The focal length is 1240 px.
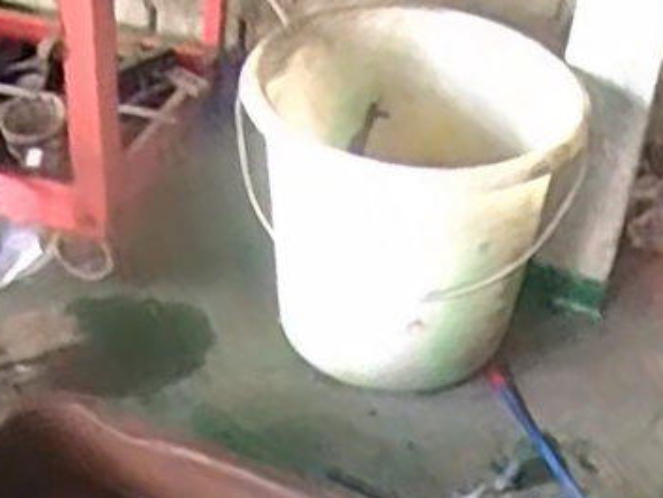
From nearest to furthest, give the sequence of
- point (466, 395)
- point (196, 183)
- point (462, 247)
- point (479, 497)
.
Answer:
point (479, 497)
point (462, 247)
point (466, 395)
point (196, 183)

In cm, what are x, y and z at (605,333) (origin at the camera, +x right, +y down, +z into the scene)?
(30.7, 9.5, 137.6)

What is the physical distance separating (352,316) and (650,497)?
34.7cm

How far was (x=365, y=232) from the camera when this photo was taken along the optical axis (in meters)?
1.190

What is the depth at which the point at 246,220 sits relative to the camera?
54.44 inches

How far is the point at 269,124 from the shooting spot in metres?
1.247

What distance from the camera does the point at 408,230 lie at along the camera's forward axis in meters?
1.160

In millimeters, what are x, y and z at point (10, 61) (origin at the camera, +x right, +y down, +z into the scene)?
(-396, -232, 1577)

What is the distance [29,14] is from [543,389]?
0.798 metres

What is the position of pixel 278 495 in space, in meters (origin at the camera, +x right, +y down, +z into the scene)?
(-0.045, 0.210, 1.061)

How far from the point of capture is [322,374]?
4.295 feet

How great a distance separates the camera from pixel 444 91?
4.337ft

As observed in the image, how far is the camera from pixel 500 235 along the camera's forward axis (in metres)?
1.157

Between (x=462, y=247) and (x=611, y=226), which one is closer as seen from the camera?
(x=462, y=247)

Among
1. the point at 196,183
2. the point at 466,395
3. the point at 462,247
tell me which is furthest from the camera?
the point at 196,183

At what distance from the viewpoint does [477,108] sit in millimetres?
1333

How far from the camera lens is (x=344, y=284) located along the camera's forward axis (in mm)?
1255

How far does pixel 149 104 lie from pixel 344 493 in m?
0.549

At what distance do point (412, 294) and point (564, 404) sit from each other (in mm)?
221

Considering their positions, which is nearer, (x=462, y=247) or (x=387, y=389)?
(x=462, y=247)

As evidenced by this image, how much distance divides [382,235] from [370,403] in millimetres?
198

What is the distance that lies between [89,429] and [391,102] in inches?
18.33
